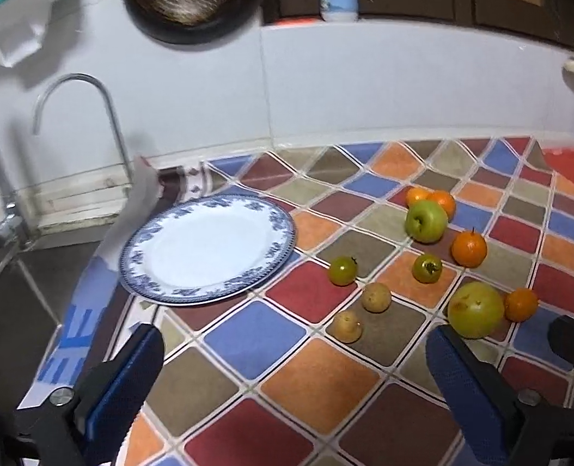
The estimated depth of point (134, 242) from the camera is 40.9 centimeters.
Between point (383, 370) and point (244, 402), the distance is 11.0 centimeters.
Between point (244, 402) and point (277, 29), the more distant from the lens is point (277, 29).
